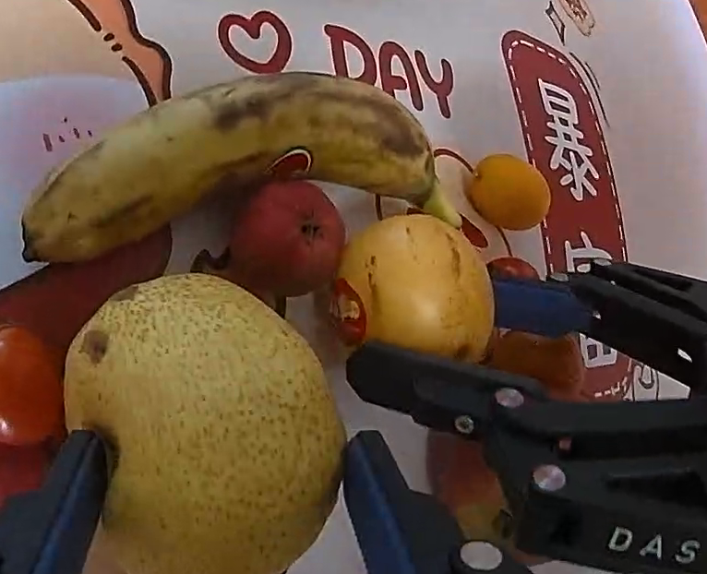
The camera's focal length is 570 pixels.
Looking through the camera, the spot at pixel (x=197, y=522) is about 9.8 cm away.
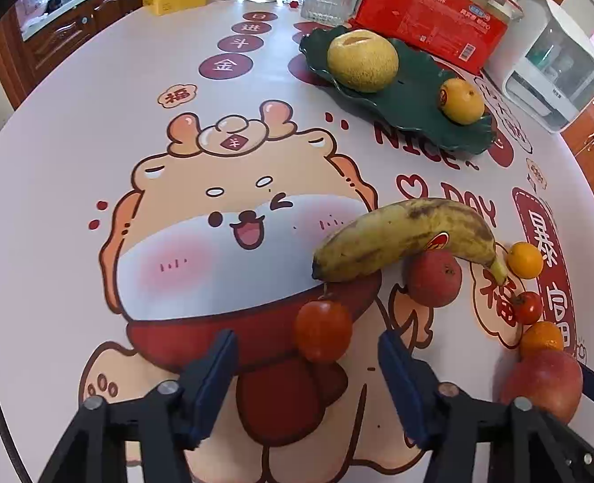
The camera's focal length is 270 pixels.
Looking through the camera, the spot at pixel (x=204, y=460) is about 9.7 cm away.
